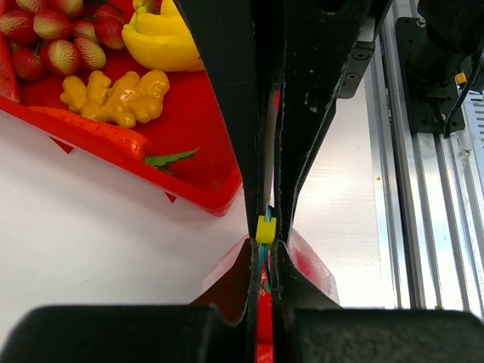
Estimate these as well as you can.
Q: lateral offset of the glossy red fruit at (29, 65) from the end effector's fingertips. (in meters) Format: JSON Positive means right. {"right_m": -0.302}
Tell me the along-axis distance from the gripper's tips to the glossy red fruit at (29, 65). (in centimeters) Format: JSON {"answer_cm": 31.1}
